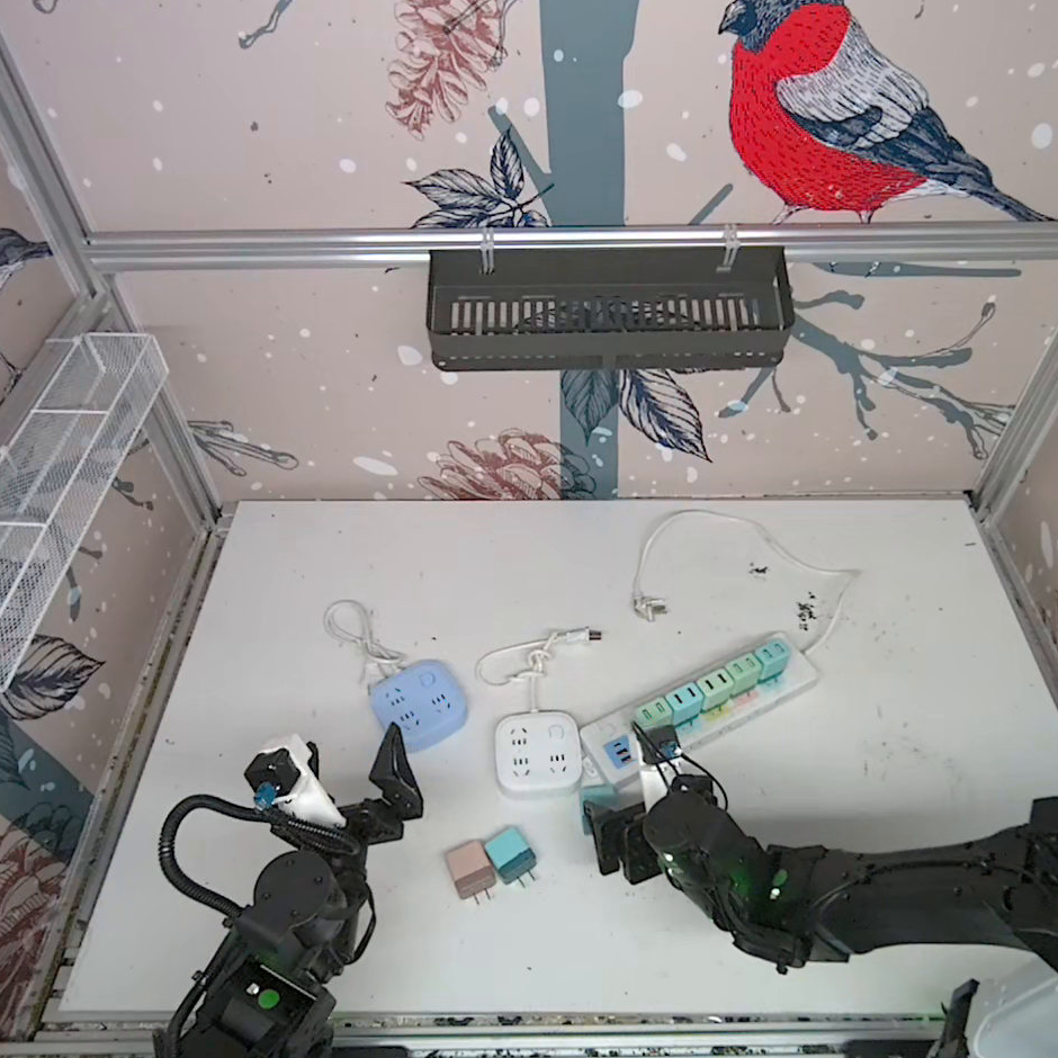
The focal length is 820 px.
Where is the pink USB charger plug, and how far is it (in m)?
(469, 864), 0.870 m
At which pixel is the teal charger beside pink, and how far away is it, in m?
(512, 857), 0.868 m
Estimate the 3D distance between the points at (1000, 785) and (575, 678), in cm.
51.2
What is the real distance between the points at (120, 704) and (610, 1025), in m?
0.732
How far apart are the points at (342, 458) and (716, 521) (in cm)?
56.5
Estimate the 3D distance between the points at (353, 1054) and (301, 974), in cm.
21.4
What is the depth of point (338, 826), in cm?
70.8
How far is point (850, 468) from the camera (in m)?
1.225
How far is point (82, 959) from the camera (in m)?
0.837
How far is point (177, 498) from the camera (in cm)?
121.7
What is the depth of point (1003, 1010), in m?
0.597
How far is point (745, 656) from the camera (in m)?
0.967
